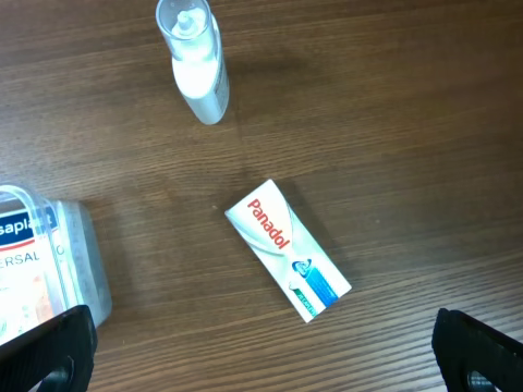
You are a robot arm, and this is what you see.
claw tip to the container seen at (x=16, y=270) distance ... 0.26 m.
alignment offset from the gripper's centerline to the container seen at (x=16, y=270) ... Left: 0.20 m, down: 0.09 m.
